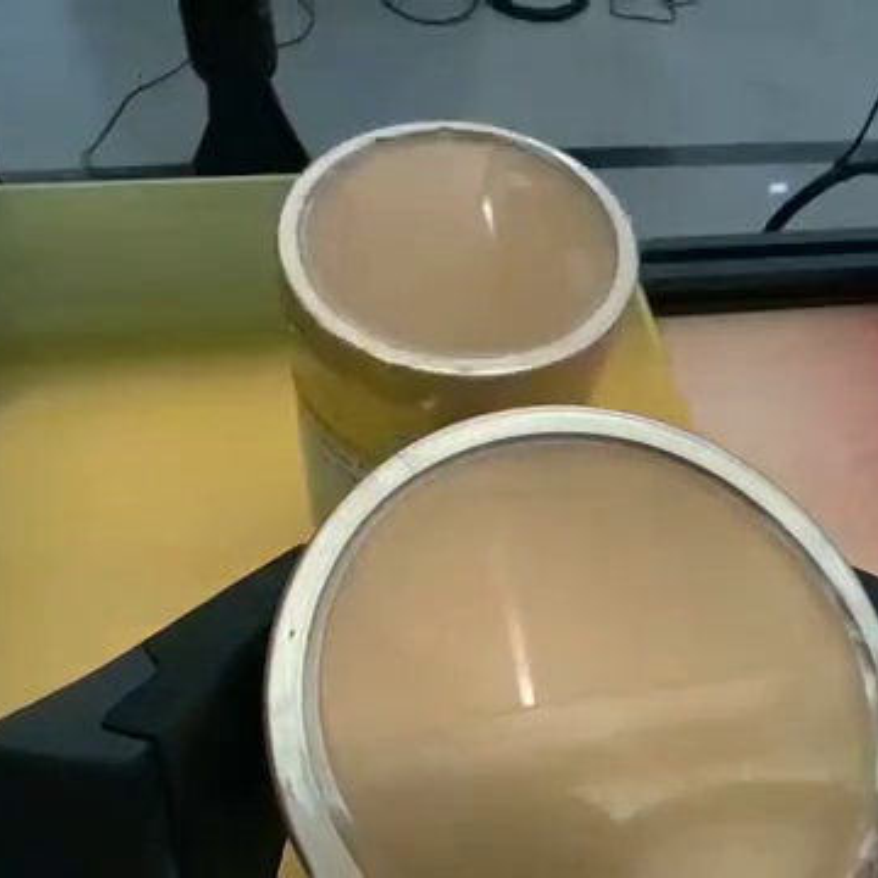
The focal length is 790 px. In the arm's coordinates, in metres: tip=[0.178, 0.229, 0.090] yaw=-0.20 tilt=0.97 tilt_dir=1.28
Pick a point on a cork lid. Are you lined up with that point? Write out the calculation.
Cork lid: pixel (596, 696)
Going straight down, the gripper lands at: (533, 584)
Gap right in the image ≈ 0.001 m
Gap up in the image ≈ -0.023 m
Image right, in the arm's axes = (cos(yaw), sin(yaw)) = (cos(-0.20), sin(-0.20)) = (0.980, -0.199)
Image up, in the arm's axes = (-sin(yaw), cos(yaw)) = (0.199, 0.980)
Move = gap right · image right + gap up · image up = 0.001 · (0.980, -0.199) + (-0.023) · (0.199, 0.980) = (-0.004, -0.023) m
Target = tip + move = (0.178, 0.229) + (-0.004, -0.023) = (0.174, 0.206) m
Distance to move = √((-0.004)² + (-0.023)²) = 0.023 m
Lined up (within 0.02 m)? 0.023 ≥ 0.02, so no
